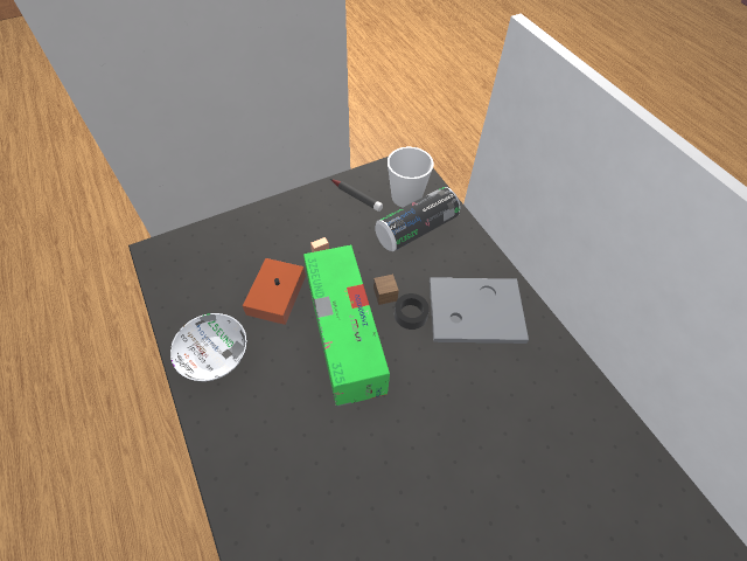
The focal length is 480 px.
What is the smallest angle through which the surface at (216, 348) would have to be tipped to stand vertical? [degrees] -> 90
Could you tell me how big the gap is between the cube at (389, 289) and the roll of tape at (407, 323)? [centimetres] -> 0.6
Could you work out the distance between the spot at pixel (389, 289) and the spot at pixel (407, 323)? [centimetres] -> 5.5
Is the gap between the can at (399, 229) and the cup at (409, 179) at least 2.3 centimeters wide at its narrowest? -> no
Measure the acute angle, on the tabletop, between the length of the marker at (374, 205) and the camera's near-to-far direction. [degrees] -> 54
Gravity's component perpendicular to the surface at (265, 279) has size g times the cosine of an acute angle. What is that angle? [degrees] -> 0
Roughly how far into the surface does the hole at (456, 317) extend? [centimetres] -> 0.9
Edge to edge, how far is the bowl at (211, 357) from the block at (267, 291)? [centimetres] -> 2.1
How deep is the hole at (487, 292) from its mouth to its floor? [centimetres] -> 0.5
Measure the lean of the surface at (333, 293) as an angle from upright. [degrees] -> 90
